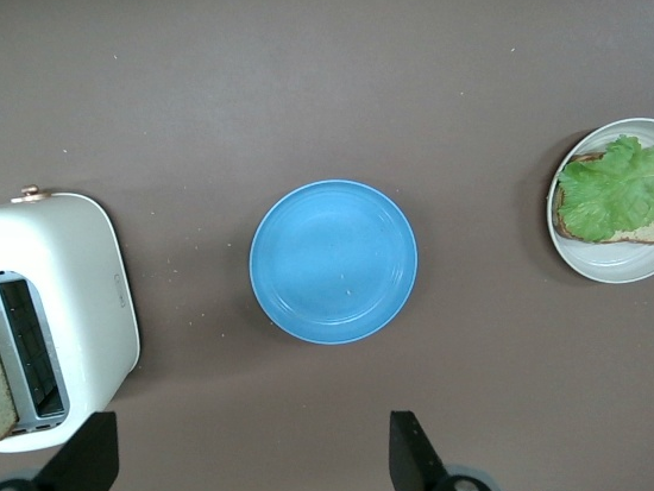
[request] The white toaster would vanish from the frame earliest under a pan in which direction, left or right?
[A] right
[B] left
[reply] A
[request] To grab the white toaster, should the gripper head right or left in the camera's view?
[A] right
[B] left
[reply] B
